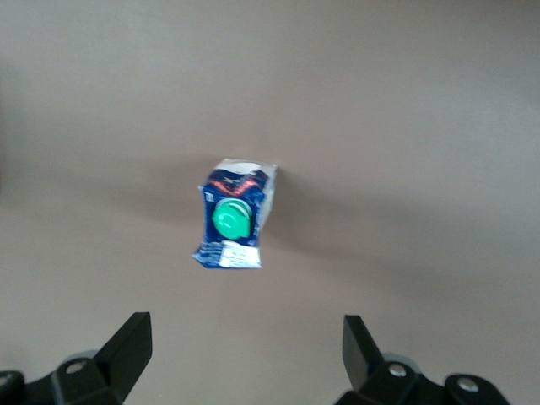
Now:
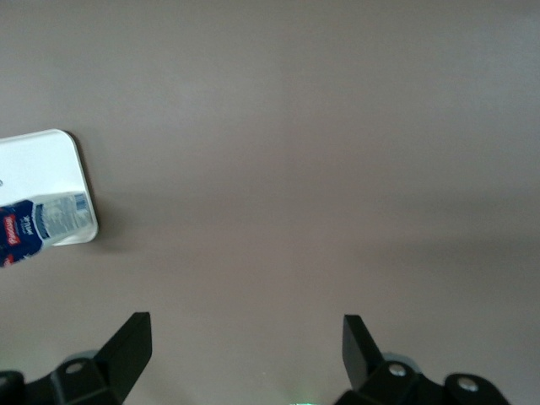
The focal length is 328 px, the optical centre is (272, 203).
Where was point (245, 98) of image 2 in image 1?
[220, 93]
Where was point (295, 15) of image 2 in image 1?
[306, 17]
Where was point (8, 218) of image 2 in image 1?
out of view
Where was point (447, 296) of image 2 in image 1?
hidden
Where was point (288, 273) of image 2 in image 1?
[216, 301]
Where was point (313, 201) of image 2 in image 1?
[265, 232]
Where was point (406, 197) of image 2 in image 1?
[363, 256]
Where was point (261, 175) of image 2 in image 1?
hidden
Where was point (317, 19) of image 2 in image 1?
[330, 32]
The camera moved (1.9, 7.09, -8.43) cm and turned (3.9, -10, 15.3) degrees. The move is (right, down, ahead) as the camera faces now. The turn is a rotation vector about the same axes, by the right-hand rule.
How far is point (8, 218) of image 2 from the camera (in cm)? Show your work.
Match in image 1: out of view, so can't triangulate
Depth ≈ 47.3 cm
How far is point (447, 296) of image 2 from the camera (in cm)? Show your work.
Match in image 1: hidden, so can't triangulate
Depth ≈ 56.7 cm
